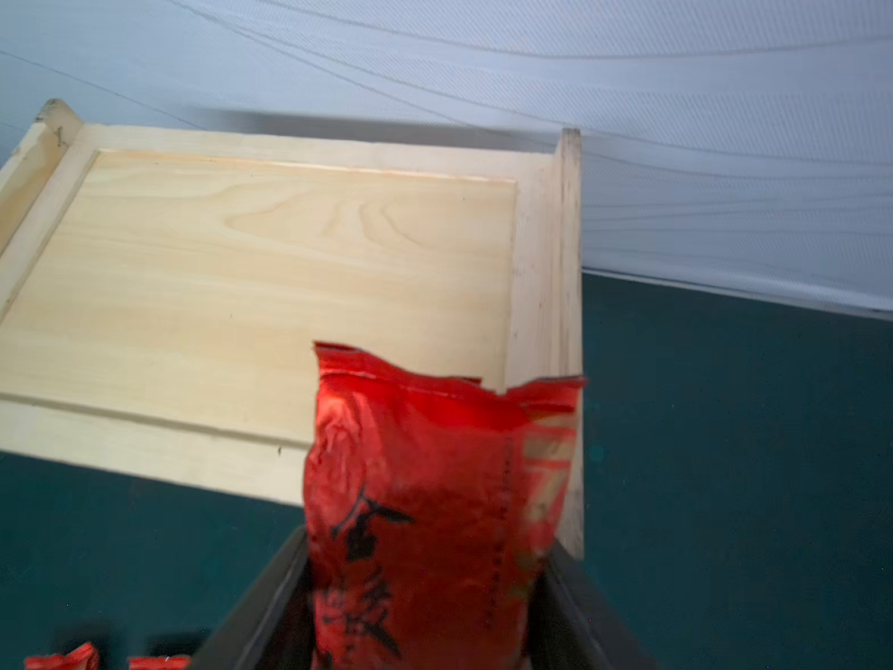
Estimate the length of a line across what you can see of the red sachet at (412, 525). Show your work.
True span ≈ 4.5 cm
Endpoints: (305, 511), (552, 544)
Span in the image = √((552 - 305)² + (544 - 511)²) = 249 px
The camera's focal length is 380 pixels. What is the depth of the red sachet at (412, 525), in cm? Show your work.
Depth = focal length × true span / span in the image = 380 × 4.5 / 249 = 6.9 cm
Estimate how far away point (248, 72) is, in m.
0.319
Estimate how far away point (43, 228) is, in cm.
21.2
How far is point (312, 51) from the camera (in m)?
0.295
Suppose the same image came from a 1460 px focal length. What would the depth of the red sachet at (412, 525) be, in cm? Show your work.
Depth = focal length × true span / span in the image = 1460 × 4.5 / 249 = 26.4 cm
